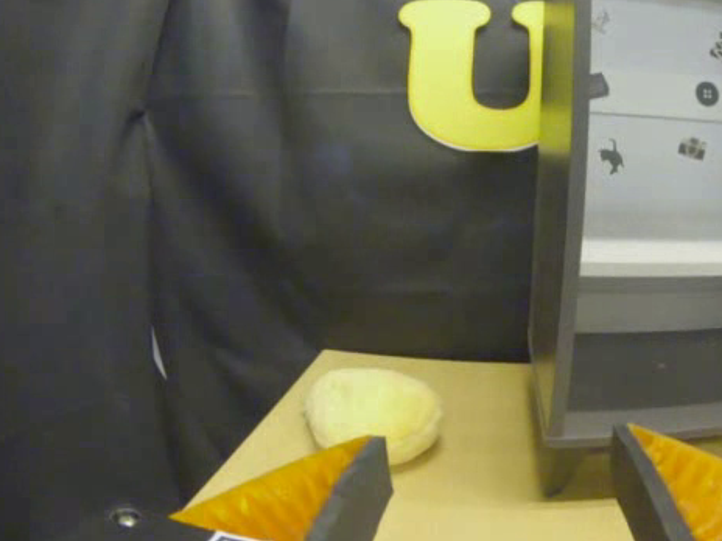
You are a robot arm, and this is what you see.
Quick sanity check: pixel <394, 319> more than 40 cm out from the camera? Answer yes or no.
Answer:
yes
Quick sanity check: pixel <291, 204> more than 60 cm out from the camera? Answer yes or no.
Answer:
yes
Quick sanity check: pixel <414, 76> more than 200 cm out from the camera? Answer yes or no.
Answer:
no
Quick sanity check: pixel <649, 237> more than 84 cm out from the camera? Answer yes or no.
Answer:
no
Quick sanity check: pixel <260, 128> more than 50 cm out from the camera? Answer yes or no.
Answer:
yes
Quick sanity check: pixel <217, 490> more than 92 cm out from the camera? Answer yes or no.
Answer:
no
